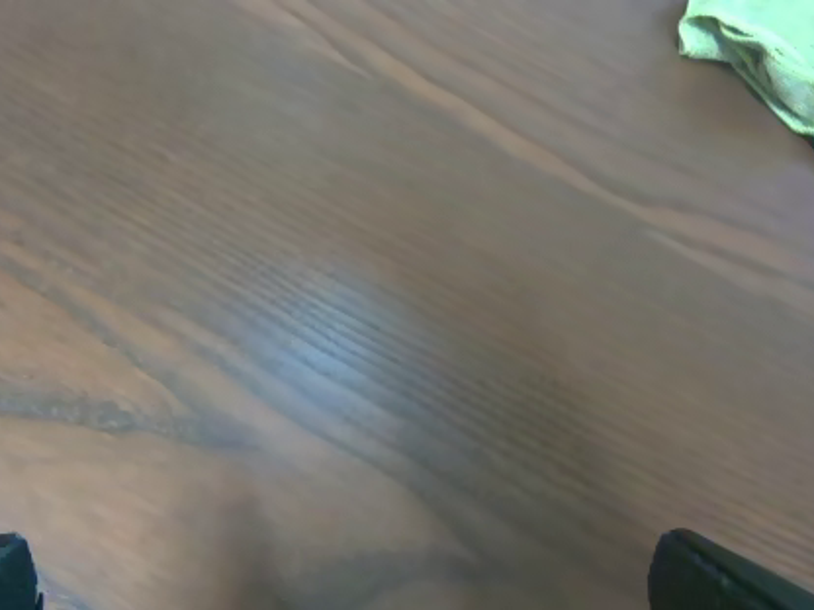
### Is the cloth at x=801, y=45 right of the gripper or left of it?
Right.

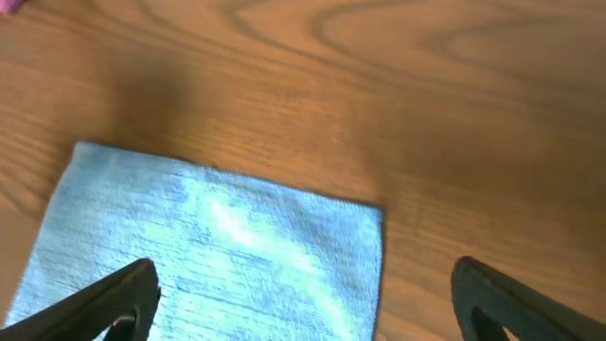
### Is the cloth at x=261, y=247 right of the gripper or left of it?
Left.

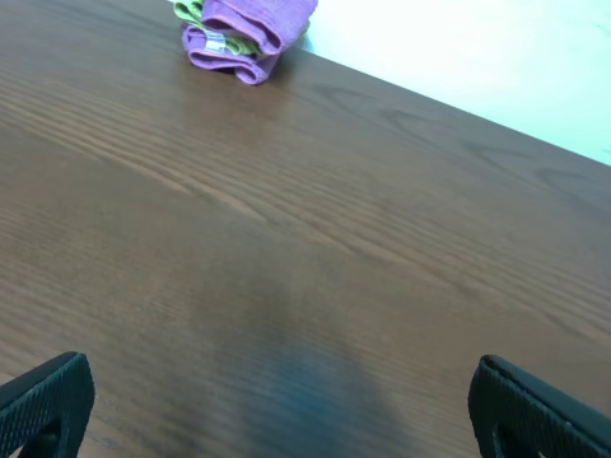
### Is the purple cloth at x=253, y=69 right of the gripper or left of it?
Left.

